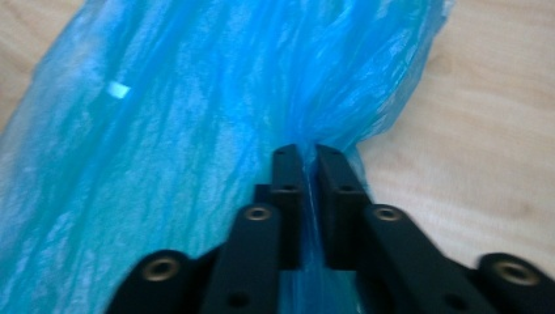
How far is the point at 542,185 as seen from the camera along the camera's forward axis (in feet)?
0.37

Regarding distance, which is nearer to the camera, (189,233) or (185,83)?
(189,233)

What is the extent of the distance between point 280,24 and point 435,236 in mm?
108

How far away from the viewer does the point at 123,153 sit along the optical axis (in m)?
0.10

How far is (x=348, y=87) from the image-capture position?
10.5cm

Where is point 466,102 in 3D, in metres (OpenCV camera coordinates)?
(0.087, -0.025, 0.130)

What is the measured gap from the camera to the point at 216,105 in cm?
10.6

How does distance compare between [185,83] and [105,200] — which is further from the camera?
[185,83]

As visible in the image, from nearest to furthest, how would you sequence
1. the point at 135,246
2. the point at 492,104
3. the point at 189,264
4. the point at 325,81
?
the point at 189,264
the point at 135,246
the point at 325,81
the point at 492,104

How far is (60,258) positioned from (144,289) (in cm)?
5.0

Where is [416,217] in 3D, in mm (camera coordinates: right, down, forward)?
(54, 23, 109)

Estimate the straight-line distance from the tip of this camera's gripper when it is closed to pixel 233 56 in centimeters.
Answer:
5.6

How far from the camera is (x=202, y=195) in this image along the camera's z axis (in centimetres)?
9.2

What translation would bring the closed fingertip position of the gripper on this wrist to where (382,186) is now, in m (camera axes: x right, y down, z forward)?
(0.034, 0.005, 0.002)

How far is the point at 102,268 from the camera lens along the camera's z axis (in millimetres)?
84

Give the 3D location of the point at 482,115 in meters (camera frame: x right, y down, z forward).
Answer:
(0.093, -0.018, 0.127)

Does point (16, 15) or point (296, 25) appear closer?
point (296, 25)

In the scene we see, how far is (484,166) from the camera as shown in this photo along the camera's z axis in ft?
0.38

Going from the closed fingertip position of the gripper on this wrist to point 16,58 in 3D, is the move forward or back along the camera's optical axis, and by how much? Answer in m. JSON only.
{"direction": "forward", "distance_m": 0.028}

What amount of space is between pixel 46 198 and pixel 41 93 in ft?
0.16

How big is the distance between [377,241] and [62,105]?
0.391ft

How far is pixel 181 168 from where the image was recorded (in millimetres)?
96

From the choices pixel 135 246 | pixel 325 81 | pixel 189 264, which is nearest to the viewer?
pixel 189 264

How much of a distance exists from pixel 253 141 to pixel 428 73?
97 millimetres

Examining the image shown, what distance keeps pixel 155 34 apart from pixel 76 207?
0.08 m

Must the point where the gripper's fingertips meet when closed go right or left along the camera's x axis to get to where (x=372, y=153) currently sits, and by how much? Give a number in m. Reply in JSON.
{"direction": "right", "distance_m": 0.025}

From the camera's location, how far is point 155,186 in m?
0.09
